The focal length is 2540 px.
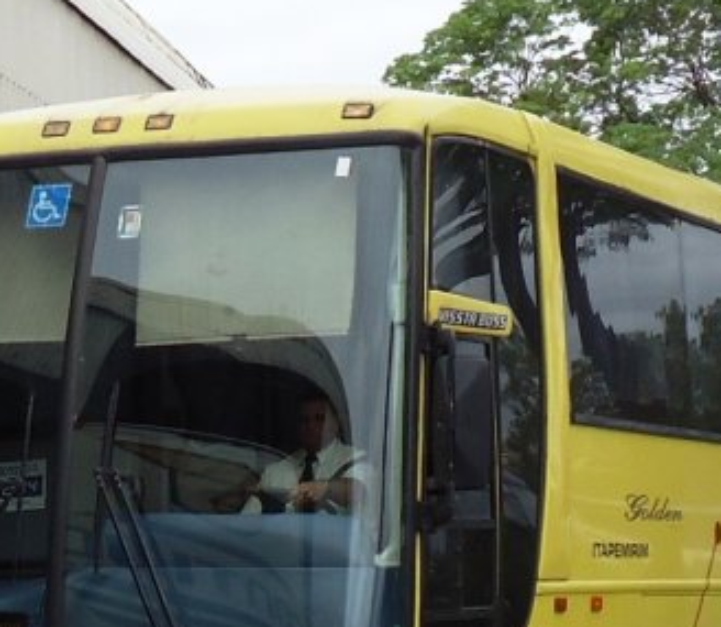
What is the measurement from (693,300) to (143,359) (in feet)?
11.9

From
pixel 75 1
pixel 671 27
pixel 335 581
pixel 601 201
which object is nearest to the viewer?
pixel 335 581

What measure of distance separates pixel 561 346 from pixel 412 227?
1332 millimetres

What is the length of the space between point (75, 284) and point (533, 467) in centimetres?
191

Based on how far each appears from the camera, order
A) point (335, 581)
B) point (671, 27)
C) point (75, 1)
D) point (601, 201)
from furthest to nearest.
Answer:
1. point (671, 27)
2. point (75, 1)
3. point (601, 201)
4. point (335, 581)

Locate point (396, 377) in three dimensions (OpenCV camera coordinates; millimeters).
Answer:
(124, 218, 8686)

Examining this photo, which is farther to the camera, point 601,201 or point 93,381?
point 601,201

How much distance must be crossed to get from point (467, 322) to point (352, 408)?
0.58 m

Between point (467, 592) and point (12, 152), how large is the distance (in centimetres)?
234

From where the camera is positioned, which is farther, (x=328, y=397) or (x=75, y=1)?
(x=75, y=1)

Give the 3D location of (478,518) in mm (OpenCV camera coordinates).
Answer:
(421, 731, 9072)

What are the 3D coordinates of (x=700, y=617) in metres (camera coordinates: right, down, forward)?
(1.52, 1.36, 11.31)

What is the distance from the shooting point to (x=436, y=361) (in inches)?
343

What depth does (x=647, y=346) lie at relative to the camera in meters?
10.9

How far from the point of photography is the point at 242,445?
8684 millimetres

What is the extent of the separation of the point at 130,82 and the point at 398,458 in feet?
74.4

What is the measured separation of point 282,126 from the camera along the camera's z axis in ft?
29.8

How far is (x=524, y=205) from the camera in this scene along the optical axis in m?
9.81

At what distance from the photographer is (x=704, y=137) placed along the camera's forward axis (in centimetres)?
3695

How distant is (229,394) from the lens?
28.7 ft

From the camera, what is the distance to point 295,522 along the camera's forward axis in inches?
336

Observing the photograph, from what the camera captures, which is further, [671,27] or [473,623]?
[671,27]

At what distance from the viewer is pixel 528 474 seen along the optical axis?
31.4 ft
